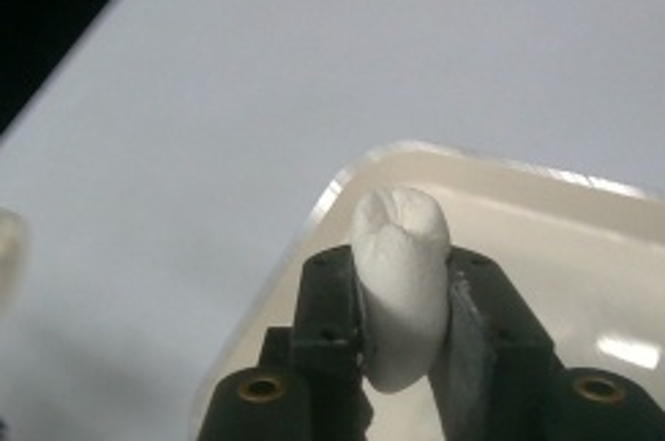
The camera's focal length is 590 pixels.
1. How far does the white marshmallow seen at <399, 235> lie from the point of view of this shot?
9.6 centimetres
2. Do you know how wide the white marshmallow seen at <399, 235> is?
1.3 centimetres
